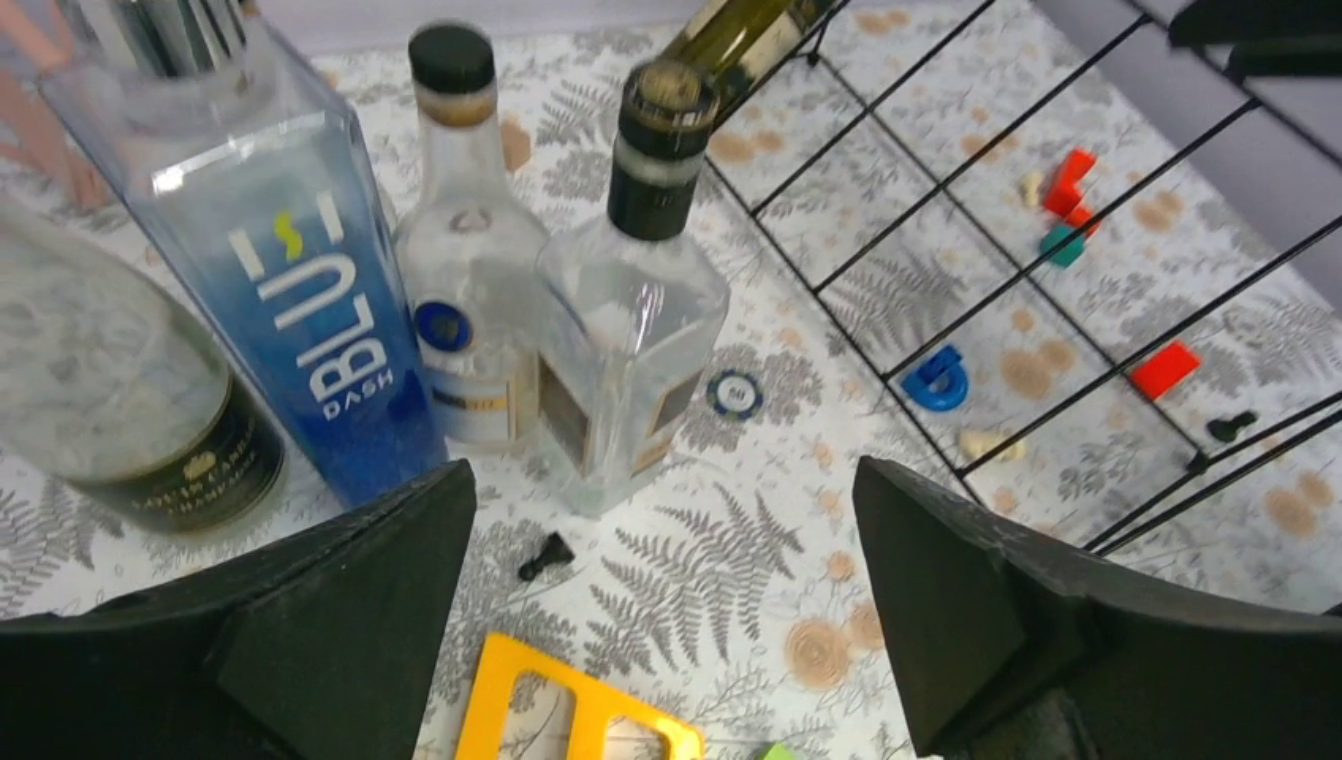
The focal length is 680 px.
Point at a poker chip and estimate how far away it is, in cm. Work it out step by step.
Position in the image: (733, 387)
Edges: (716, 375), (755, 414)
Size in the image = √((755 − 716)² + (414 − 375)²) = 55 px
Physical size ≈ 3.9 cm
Depth = focal length × physical size ÷ size in the image = 680 × 3.9 ÷ 55 = 48.2 cm
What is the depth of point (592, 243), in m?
0.25
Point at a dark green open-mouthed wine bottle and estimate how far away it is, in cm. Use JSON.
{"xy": [743, 32], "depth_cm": 53.0}
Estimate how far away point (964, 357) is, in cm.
53.7
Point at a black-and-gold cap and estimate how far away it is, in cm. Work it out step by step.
Position in the image: (668, 106)
Edges: (660, 159), (677, 62)
Size in the image = √((677 − 660)² + (159 − 62)²) = 98 px
Physical size ≈ 2.9 cm
Depth = focal length × physical size ÷ size in the image = 680 × 2.9 ÷ 98 = 20.1 cm
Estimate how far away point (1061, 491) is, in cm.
48.9
